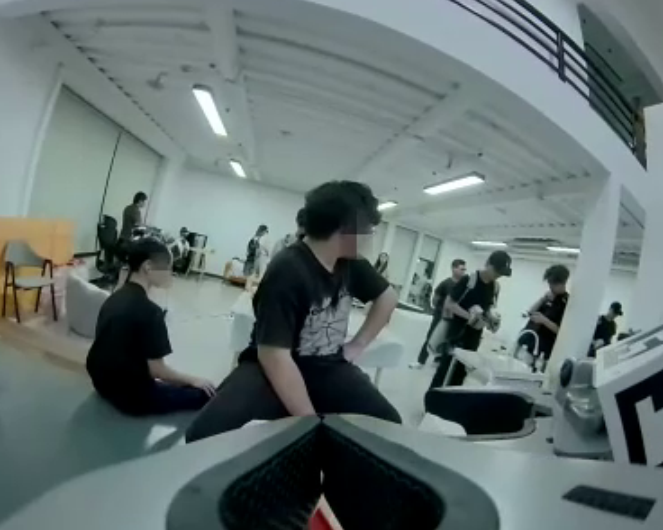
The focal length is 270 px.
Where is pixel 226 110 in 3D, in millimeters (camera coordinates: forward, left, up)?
(3186, 1356, 2045)

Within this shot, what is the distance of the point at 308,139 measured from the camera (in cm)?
378.6

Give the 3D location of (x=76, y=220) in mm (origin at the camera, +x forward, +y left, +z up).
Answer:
(2702, 3287, 628)

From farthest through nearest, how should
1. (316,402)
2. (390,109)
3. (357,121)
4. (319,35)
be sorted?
(357,121) > (390,109) > (319,35) > (316,402)

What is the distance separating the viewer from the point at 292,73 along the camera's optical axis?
2.279 m

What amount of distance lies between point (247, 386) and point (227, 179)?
4.754 metres

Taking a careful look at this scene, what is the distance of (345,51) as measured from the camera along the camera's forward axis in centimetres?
188.1

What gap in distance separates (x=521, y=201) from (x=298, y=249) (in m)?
3.796

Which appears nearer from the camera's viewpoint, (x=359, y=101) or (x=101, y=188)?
(x=359, y=101)

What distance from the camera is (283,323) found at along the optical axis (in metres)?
0.788

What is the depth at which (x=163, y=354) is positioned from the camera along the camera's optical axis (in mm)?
1063

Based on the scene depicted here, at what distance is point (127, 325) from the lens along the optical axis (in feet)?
3.206

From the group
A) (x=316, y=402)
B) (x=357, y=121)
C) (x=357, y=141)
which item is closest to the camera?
(x=316, y=402)

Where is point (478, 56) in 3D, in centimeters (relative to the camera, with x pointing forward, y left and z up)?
(140.5, -94.3, 133.6)

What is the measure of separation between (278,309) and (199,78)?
300.7 cm

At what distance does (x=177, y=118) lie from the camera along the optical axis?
3.559 m

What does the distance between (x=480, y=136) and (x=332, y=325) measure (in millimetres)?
2732

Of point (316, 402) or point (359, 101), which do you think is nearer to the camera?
point (316, 402)

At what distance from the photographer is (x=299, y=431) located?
0.284 feet

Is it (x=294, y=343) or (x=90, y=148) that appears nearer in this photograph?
(x=294, y=343)

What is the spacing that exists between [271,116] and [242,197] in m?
1.913

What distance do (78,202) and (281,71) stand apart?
2.973m

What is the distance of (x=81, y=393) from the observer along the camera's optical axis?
3.257ft
